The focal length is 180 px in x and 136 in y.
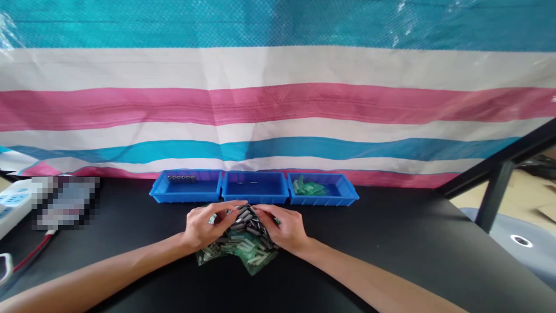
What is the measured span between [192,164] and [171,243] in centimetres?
23.2

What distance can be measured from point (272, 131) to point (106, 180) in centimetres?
48.3

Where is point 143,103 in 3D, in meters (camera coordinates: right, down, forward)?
(-0.193, -0.101, 0.234)

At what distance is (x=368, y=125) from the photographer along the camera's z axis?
35.4cm

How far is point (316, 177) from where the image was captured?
48.8 centimetres

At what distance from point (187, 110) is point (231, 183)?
0.908ft

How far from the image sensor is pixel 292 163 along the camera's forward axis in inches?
18.10

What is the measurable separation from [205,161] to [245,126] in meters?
0.200

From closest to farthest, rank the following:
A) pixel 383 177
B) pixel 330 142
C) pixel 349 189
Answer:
1. pixel 330 142
2. pixel 349 189
3. pixel 383 177

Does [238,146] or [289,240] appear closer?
[289,240]

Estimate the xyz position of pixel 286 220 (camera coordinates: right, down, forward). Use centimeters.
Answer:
(1.2, 13.7, 29.2)

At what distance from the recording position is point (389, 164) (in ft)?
1.578

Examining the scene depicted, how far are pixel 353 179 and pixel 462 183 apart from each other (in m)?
0.255

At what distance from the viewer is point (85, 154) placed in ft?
0.939

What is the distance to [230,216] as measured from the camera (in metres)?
0.290

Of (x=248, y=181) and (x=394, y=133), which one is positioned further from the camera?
(x=248, y=181)

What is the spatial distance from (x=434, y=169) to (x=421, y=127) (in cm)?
21.1

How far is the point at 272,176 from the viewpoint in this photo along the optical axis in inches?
17.95

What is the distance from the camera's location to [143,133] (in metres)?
0.283

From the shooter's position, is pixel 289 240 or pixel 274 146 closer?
pixel 289 240

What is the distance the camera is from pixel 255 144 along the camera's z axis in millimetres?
364

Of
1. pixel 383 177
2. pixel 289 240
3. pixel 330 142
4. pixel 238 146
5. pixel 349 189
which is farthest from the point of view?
pixel 383 177

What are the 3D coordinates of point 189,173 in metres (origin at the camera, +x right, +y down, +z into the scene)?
(-0.223, 0.056, 0.423)
